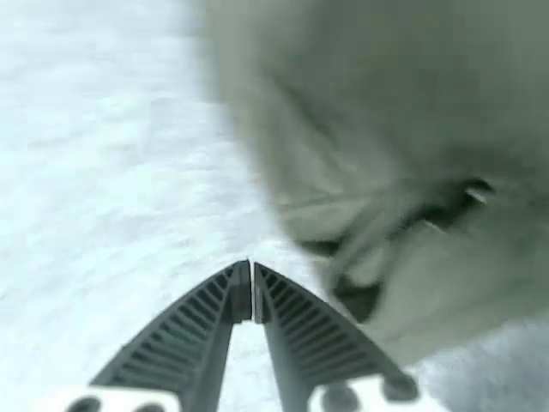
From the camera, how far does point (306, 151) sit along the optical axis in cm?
22.0

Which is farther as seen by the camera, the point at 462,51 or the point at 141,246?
the point at 141,246

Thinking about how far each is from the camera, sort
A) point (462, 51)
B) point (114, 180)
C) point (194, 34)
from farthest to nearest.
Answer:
point (114, 180) > point (194, 34) > point (462, 51)

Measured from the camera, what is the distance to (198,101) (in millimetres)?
225

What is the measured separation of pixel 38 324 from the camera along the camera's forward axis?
0.27 m

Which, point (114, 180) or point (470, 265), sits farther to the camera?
point (114, 180)

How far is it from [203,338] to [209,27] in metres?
0.18

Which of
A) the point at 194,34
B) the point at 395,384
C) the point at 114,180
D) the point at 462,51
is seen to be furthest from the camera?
the point at 114,180

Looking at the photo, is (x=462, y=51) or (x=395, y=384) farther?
(x=462, y=51)

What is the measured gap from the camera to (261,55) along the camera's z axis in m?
0.21

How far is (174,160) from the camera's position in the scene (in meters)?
0.23

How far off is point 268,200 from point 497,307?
0.460ft

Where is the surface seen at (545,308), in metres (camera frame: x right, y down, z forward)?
(0.148, 0.055, 0.211)

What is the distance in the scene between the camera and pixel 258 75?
0.711ft

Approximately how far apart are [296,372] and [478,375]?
7.32 inches

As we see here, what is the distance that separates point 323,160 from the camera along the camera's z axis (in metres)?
0.22

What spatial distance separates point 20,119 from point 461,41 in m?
0.26

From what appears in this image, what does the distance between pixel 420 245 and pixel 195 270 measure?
136 millimetres

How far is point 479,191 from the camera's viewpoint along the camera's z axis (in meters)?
0.21

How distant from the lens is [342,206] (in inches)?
8.73

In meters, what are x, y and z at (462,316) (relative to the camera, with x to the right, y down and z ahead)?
(0.107, 0.061, 0.219)

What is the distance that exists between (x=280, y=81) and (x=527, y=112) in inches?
5.04

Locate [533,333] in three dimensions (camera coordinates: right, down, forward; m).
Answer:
(0.144, 0.070, 0.213)
